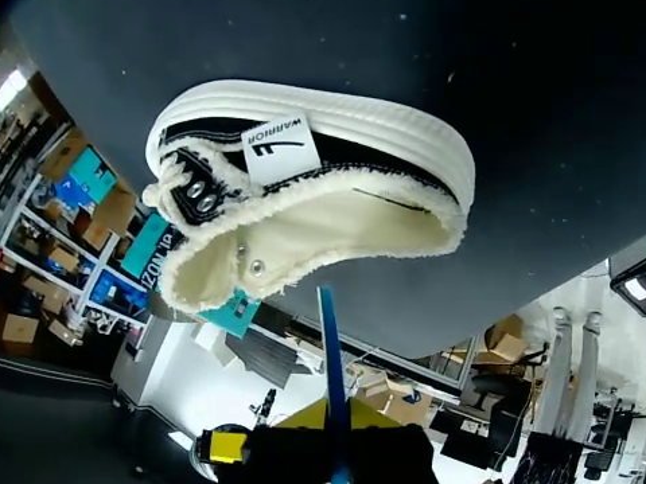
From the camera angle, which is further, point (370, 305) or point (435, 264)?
point (370, 305)

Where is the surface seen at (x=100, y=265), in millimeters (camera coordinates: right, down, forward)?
(-2405, 127, 2355)

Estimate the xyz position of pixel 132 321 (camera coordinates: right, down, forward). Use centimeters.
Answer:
(-259.8, 95.6, 308.5)

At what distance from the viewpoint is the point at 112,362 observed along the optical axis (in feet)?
11.130

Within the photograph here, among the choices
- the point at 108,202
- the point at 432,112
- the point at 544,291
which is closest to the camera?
the point at 432,112

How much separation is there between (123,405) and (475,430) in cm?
495.3

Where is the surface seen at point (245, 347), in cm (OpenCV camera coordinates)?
(-95.7, 125.8, 318.1)

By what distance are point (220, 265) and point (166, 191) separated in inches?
2.40

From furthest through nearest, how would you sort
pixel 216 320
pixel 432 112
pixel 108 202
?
pixel 108 202 → pixel 216 320 → pixel 432 112

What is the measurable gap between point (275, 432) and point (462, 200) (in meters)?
0.126

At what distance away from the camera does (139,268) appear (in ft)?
1.652

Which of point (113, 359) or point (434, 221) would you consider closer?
point (434, 221)

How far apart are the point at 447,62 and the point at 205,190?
0.134 meters

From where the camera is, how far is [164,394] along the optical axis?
3.230m

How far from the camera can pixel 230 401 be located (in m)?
3.105

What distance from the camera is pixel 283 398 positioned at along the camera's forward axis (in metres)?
2.968

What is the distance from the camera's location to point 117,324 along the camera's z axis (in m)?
3.188

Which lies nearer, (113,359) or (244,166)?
(244,166)

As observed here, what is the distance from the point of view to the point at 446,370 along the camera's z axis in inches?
49.76

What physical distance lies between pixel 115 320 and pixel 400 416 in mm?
3589

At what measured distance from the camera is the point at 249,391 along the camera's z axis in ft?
10.294

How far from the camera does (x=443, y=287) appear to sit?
276mm

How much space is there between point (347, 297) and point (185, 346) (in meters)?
3.875
